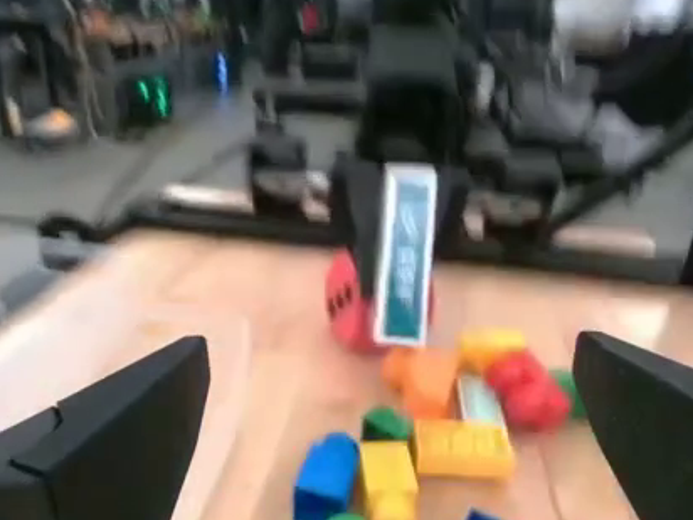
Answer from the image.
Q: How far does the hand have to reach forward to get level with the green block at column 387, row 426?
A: 21 cm
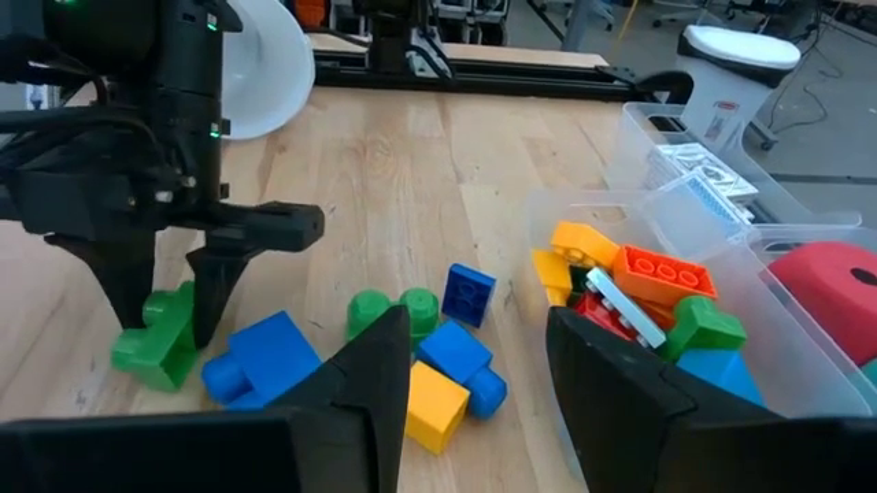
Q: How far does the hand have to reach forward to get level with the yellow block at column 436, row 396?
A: 11 cm
